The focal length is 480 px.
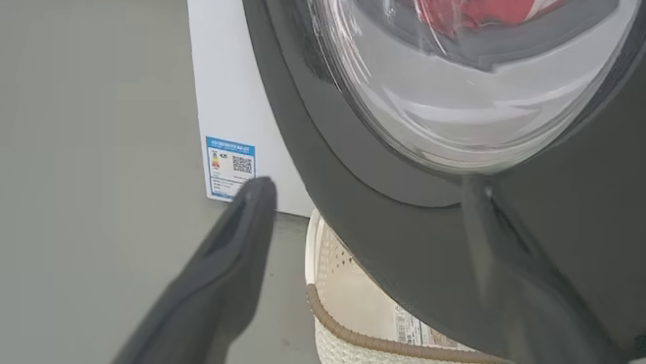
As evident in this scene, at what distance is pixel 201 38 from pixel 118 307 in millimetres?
348

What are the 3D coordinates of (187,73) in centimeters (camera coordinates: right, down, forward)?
(-28.0, -22.7, 101.4)

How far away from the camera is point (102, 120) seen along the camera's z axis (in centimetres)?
88.8

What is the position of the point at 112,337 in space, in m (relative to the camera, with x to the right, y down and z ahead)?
(-0.246, 0.183, 0.596)

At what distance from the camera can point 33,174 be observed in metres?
0.78

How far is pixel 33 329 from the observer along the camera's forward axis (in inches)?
23.59

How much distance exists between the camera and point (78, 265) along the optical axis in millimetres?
667

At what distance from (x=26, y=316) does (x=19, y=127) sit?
0.39 m

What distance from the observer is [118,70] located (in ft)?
3.30

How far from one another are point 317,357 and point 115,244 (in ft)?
1.06

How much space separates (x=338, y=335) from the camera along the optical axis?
1.507ft

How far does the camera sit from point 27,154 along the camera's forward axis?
811 mm

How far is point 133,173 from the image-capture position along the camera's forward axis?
799mm

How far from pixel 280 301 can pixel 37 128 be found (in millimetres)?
544

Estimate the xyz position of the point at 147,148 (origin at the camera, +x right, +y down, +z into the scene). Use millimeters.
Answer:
(-298, -57, 845)

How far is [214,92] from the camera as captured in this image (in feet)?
2.00
